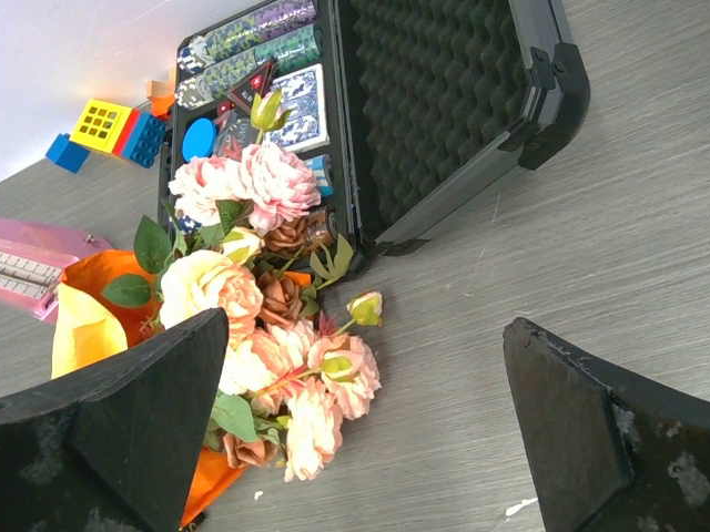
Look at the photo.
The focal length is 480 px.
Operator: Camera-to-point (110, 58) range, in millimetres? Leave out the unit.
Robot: 610
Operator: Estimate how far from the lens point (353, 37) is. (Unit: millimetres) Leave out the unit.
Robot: 473
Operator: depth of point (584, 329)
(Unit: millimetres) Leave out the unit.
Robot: 364
